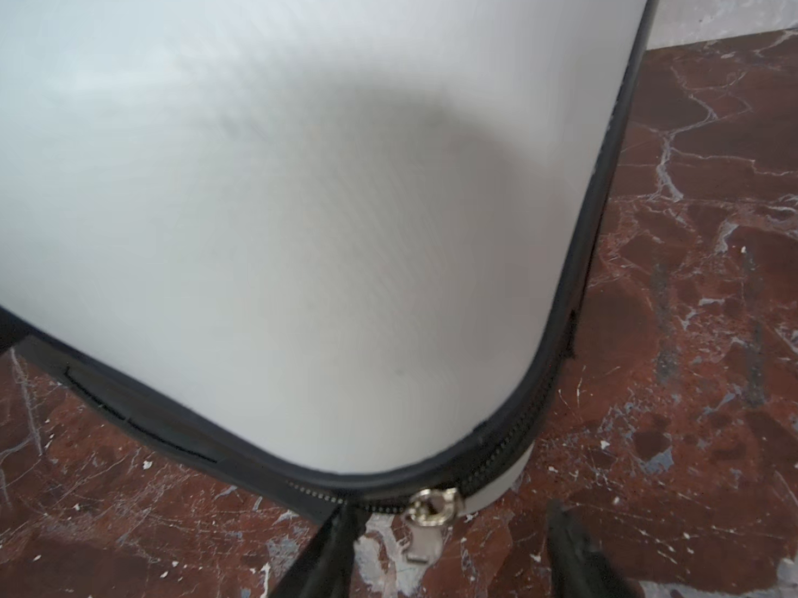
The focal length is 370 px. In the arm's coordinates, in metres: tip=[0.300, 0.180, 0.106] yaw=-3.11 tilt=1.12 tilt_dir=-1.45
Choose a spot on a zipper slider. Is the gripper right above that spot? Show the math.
Zipper slider: at (425, 543)
Spot straight below the gripper: (484, 562)
Offset right in the picture ≈ -0.028 m
Offset up in the picture ≈ 0.008 m
Picture right, in the arm's axes = (cos(yaw), sin(yaw)) = (cos(-3.11), sin(-3.11)) = (-1.000, -0.032)
Picture up, in the arm's axes = (-sin(yaw), cos(yaw)) = (0.032, -1.000)
Move = offset right * picture right + offset up * picture up = -0.028 * (-1.000, -0.032) + 0.008 * (0.032, -1.000) = (0.028, -0.007) m
New position = tip + move = (0.300, 0.180) + (0.028, -0.007) = (0.328, 0.173) m
Distance to move = sqrt(0.028^2 + (-0.007)^2) = 0.029 m
Lined up (within 0.02 m)? 0.029 >= 0.02, so no
